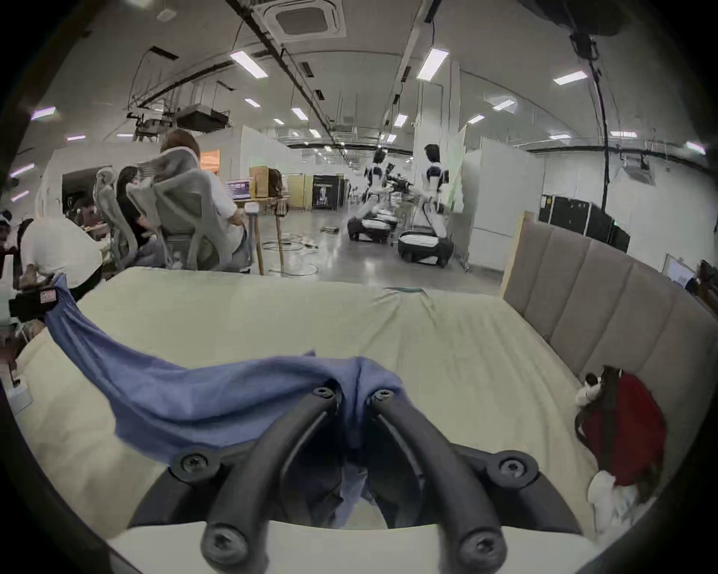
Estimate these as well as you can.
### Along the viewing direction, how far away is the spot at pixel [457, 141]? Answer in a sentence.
It's about 2.62 m away.

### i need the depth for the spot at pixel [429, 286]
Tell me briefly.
Maybe 2.07 m.

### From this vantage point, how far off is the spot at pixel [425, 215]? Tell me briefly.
Roughly 2.51 m from the viewpoint.

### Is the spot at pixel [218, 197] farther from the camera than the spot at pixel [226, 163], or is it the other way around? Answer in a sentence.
That's the spot at pixel [226, 163].

